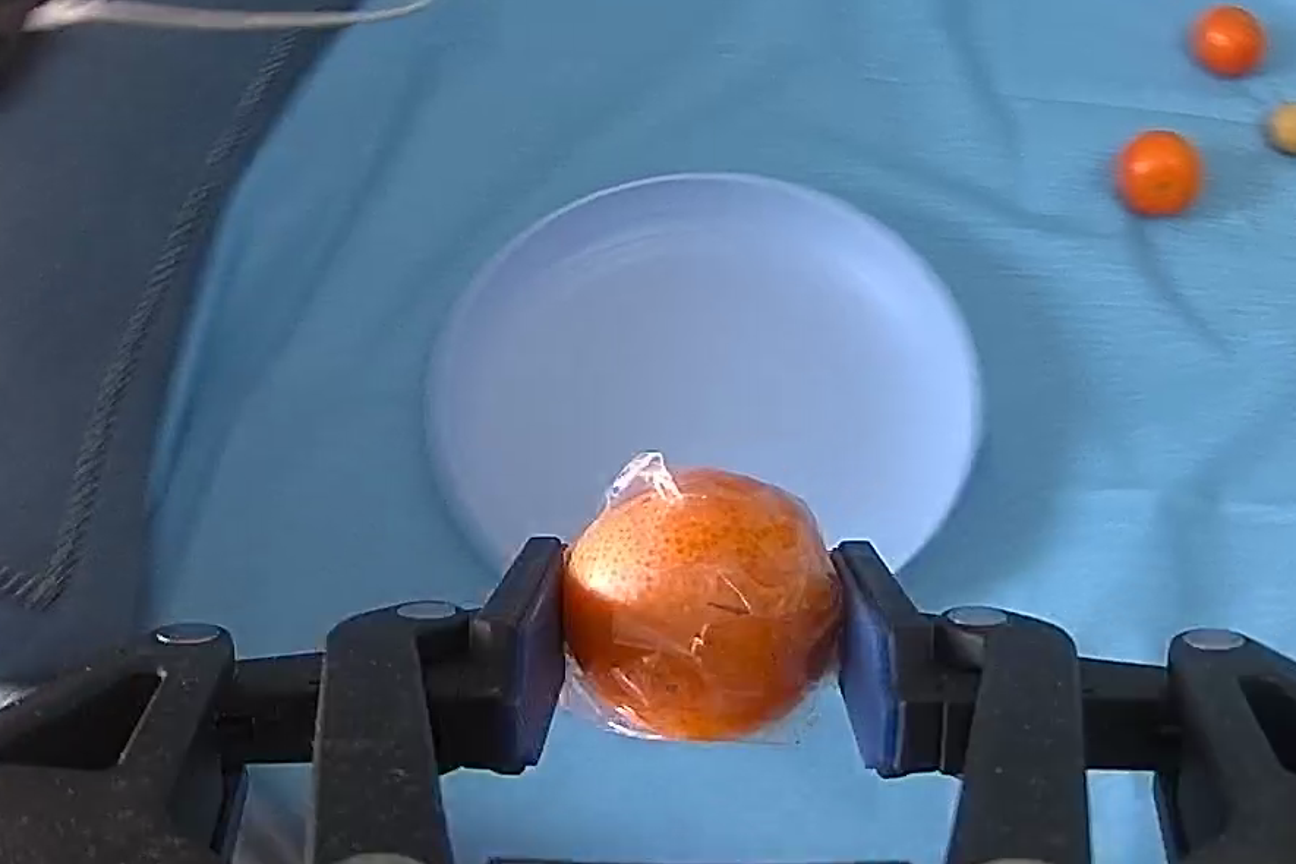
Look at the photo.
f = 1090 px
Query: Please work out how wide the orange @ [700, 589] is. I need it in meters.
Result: 0.033 meters.
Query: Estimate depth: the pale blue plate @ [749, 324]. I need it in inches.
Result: 17.1 inches.
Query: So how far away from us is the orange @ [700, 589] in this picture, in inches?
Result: 4.8 inches.
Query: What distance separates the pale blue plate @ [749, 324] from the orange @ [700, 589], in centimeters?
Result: 31.4 centimeters.
